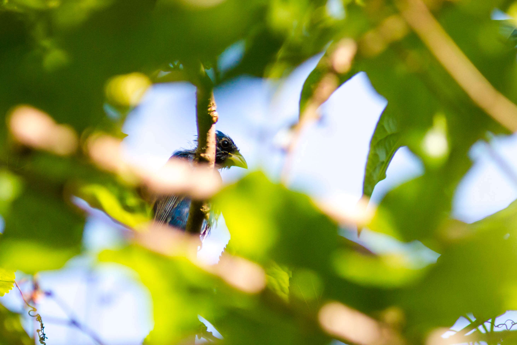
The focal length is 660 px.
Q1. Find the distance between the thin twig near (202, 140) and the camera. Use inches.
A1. 17.5 in

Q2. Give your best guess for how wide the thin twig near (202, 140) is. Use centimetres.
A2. 1.1 cm

